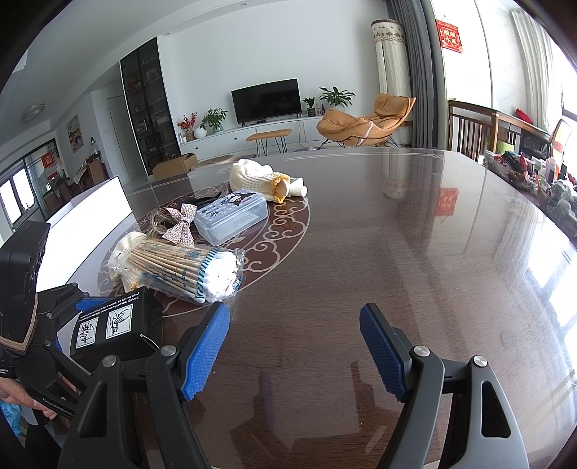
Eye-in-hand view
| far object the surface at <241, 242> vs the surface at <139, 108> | The surface at <139, 108> |
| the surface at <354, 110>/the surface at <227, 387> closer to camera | The surface at <227, 387> |
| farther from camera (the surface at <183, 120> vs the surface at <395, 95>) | The surface at <183, 120> |
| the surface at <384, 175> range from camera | 39 cm |
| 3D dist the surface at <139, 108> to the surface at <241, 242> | 389 cm |
